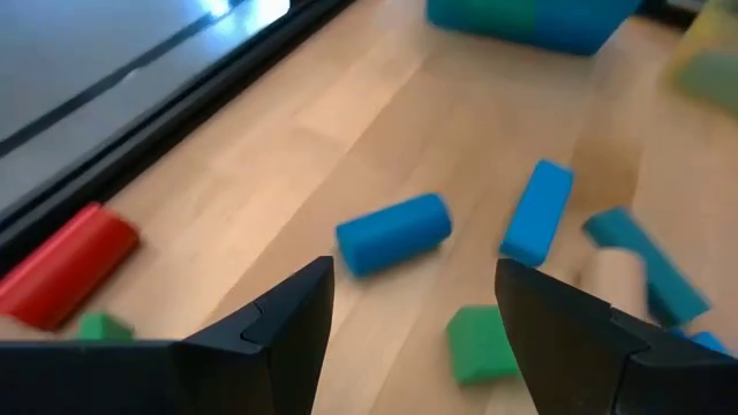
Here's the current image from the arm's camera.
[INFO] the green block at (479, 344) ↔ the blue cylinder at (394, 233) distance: 0.07 meters
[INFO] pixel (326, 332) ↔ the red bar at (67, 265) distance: 0.16 meters
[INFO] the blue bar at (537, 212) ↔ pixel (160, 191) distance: 0.23 meters
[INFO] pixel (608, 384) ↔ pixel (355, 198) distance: 0.19 meters
